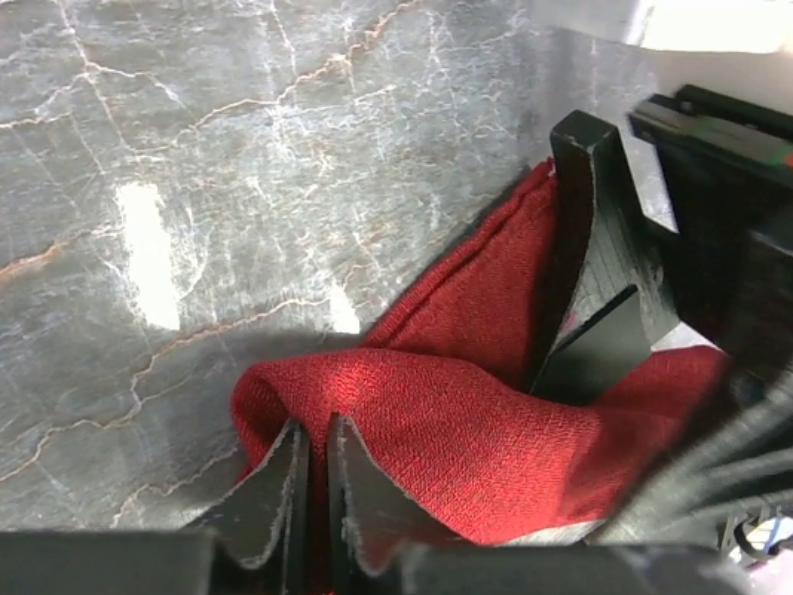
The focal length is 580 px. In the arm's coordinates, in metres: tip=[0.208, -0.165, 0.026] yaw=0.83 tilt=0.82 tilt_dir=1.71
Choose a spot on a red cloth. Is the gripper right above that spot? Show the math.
Red cloth: pixel (465, 432)
Where the gripper would land: (278, 406)
Gap right in the picture ≈ 0.037 m
Gap up in the picture ≈ -0.005 m
Picture right, in the arm's axes = (cos(yaw), sin(yaw)) = (cos(0.83), sin(0.83)) = (0.675, 0.738)
Picture up, in the arm's axes = (-sin(yaw), cos(yaw)) = (-0.738, 0.675)
Move = gap right * picture right + gap up * picture up = 0.037 * (0.675, 0.738) + (-0.005) * (-0.738, 0.675) = (0.029, 0.024) m
Target = tip + move = (0.208, -0.165) + (0.029, 0.024) = (0.237, -0.141) m
Length of the move = sqrt(0.029^2 + 0.024^2) = 0.038 m
Lined up (within 0.02 m)? 0.038 >= 0.02, so no
